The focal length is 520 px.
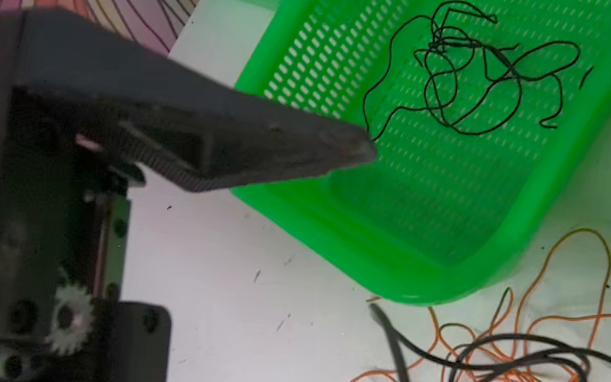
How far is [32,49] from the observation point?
13.2cm

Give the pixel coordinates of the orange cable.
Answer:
(602,263)

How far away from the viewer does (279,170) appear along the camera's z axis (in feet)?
0.511

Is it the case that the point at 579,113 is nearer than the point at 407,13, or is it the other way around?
the point at 579,113

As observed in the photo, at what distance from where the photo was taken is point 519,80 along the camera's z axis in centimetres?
38.3

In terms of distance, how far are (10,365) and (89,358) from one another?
0.062ft

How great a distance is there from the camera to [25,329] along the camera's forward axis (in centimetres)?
12.8

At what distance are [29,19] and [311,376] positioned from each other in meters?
0.320

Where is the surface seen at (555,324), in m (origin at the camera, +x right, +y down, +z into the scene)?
(0.159, 0.078, 0.301)

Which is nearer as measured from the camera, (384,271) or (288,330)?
(384,271)

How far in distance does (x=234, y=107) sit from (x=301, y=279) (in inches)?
12.92

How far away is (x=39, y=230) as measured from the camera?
0.134m

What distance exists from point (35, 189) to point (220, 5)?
0.600m

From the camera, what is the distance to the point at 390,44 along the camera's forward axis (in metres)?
0.468

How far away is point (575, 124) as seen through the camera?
0.826ft

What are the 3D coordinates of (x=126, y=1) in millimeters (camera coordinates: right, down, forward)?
(-215, -214, 746)

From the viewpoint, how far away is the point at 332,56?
0.453m

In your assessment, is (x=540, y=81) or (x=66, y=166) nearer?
(x=66, y=166)
